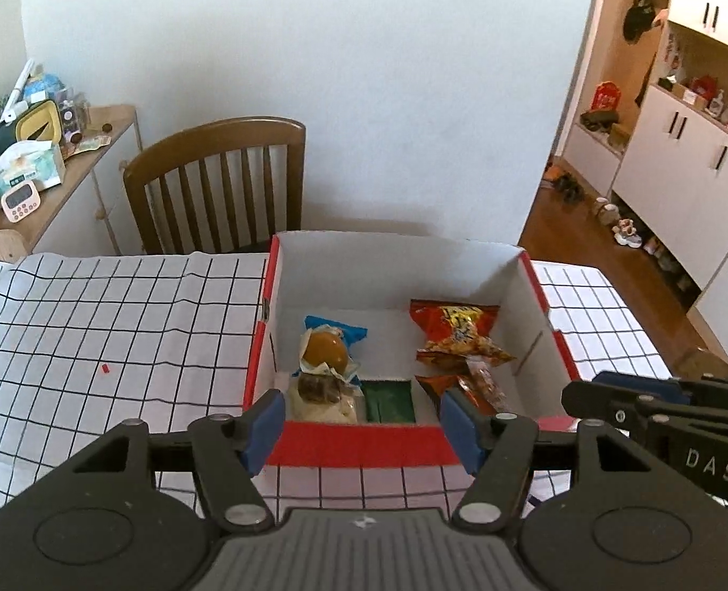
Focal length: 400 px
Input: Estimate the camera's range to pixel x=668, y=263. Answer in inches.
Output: About 74.9 in from the camera.
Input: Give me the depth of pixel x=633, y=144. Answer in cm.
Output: The camera is 195.9 cm from pixel x=633, y=144.
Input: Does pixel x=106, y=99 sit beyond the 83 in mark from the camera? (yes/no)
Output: No.
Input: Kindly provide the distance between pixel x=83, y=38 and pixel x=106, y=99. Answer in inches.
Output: Around 8.2 in, point to point.
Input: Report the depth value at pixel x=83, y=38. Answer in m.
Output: Roughly 0.702 m.
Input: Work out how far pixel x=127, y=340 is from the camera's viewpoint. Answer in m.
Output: 0.418 m.
